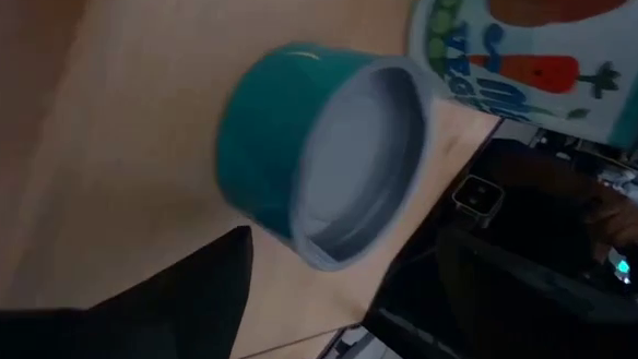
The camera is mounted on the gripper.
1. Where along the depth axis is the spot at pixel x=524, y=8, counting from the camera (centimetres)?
Roughly 13 centimetres.
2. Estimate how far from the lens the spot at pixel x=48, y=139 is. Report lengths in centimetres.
Roughly 8 centimetres.
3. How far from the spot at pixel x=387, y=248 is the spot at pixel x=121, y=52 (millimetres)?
Roughly 295 millimetres.
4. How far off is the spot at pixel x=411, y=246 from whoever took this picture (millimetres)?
Roughly 384 millimetres.
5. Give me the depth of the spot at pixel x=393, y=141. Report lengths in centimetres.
Roughly 15 centimetres.
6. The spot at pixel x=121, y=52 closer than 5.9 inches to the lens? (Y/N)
Y.
